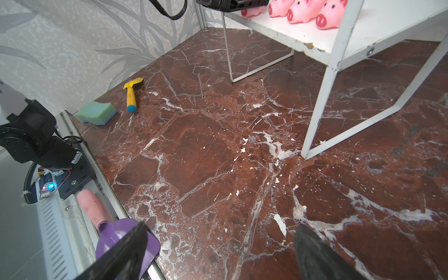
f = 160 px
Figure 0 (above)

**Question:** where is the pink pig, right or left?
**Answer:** Right

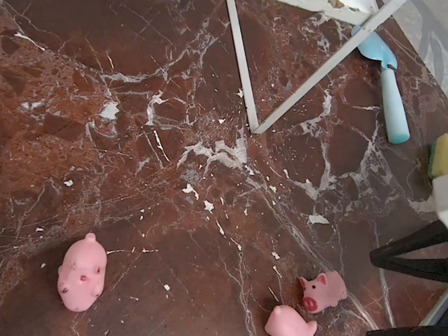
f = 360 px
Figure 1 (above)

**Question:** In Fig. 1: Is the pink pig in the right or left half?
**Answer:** Left

